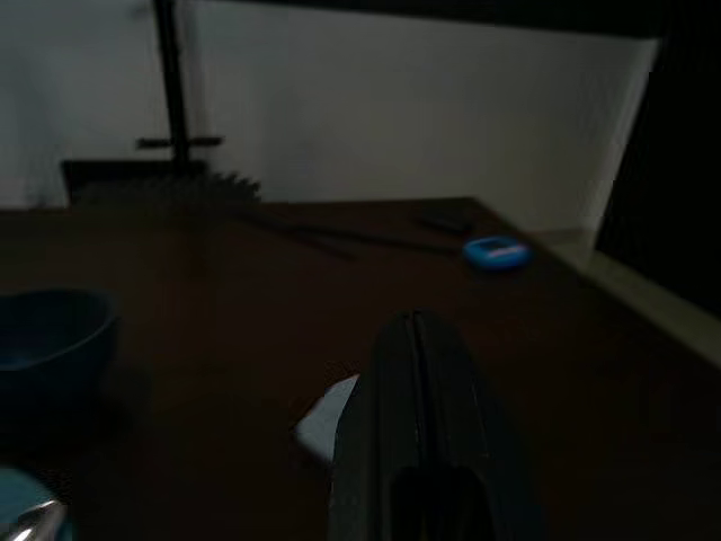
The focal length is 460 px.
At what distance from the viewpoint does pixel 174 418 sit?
11.97 inches

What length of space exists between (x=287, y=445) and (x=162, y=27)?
1390 millimetres

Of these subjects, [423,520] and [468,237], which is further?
[468,237]

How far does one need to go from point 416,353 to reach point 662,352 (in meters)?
0.410

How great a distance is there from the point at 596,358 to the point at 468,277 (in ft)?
0.529

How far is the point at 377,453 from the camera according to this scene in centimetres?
6.8

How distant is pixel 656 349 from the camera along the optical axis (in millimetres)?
407

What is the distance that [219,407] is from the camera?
12.43 inches

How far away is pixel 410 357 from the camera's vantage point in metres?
0.085

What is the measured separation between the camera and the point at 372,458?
6.8 cm

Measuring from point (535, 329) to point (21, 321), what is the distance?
404 millimetres

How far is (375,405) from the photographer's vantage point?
7.7 cm

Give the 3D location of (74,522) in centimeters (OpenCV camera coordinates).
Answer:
(-14.5, 13.0, 23.6)

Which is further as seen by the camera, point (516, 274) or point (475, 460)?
point (516, 274)

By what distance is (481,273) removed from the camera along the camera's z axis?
527mm

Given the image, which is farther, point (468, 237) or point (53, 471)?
point (468, 237)

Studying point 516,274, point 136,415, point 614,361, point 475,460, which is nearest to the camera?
point 475,460

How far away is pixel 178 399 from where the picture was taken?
0.321 meters

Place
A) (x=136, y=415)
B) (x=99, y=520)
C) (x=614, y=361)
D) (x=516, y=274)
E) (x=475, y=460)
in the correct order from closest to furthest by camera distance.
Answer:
(x=475, y=460), (x=99, y=520), (x=136, y=415), (x=614, y=361), (x=516, y=274)

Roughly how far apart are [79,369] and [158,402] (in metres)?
0.062

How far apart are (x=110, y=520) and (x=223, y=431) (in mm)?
75

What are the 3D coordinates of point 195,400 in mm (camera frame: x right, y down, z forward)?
(-115, 93, 320)

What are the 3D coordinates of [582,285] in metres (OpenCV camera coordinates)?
(0.243, 0.022, 0.511)
